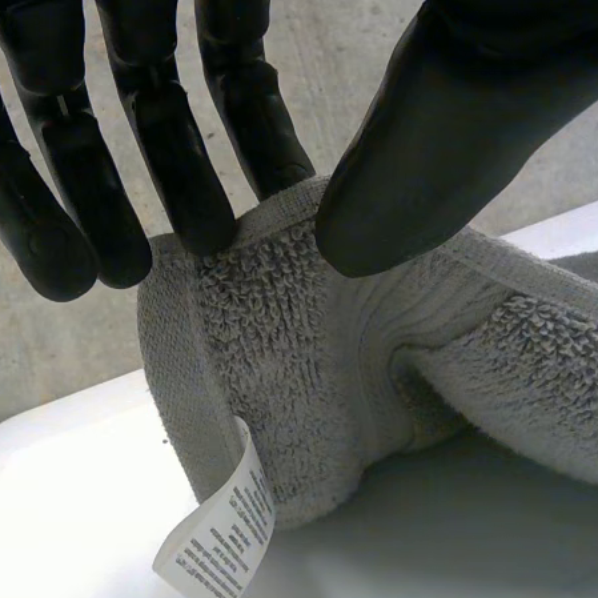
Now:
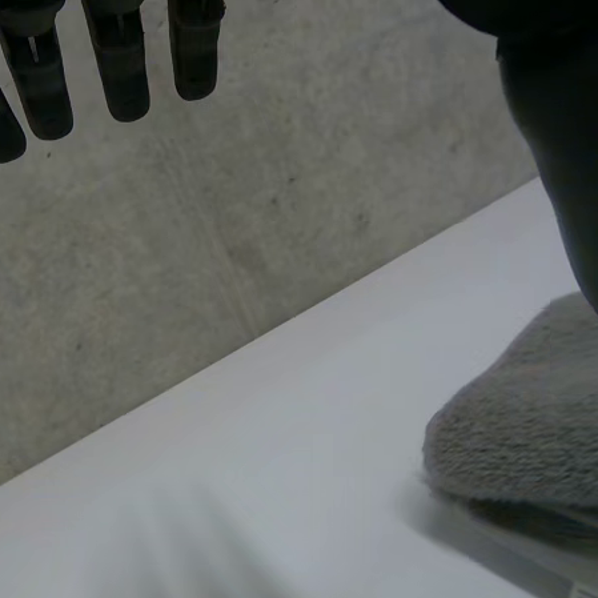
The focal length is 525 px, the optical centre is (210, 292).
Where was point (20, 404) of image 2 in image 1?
hidden
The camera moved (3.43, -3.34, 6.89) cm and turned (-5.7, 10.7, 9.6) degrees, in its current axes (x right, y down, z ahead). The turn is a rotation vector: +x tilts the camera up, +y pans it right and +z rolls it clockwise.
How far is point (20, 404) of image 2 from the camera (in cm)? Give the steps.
Same point in image 1: hidden, so can't triangulate
Depth: about 62.6 cm
